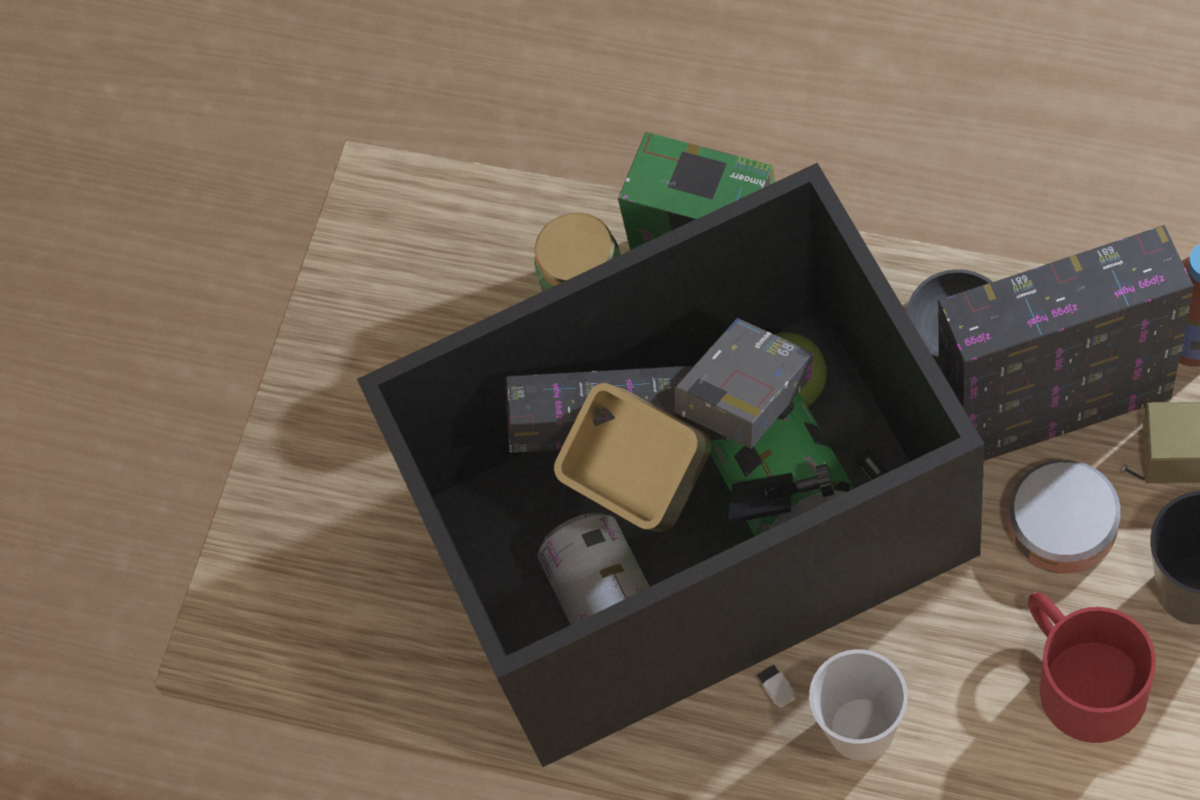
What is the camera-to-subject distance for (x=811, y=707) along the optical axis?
1851 mm

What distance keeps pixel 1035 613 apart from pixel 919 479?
0.662 ft

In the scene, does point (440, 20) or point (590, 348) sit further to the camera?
point (440, 20)

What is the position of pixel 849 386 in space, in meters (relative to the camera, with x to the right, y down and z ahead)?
(0.203, -0.011, 2.041)

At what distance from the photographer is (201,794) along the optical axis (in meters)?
2.73

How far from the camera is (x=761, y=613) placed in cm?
186.5

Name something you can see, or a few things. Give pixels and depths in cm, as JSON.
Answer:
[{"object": "tray", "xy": [633, 458], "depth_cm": 185.6}, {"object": "bolt", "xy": [805, 485], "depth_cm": 185.1}]

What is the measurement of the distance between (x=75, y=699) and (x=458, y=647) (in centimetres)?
94.5

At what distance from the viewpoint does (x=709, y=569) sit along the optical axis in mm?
1758

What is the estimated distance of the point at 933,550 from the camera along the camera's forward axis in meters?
1.91

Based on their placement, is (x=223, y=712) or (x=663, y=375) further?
(x=223, y=712)

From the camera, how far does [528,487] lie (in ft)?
6.69

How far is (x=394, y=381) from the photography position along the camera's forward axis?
6.093ft

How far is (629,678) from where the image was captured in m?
1.86

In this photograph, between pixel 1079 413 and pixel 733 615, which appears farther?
pixel 1079 413

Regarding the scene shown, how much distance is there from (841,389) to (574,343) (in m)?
0.24

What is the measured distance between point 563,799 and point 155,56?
110.3cm

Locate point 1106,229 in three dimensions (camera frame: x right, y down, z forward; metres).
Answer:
(0.581, -0.195, 2.881)
